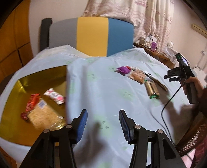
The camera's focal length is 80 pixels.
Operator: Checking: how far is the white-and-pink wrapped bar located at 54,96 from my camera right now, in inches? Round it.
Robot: 8
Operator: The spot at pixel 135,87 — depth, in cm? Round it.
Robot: 30
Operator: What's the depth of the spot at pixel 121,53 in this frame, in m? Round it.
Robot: 0.91
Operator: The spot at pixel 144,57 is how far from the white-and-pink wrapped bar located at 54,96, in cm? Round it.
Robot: 87
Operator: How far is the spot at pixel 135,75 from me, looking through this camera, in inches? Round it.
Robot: 13
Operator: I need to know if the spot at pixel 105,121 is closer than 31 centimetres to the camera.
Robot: Yep
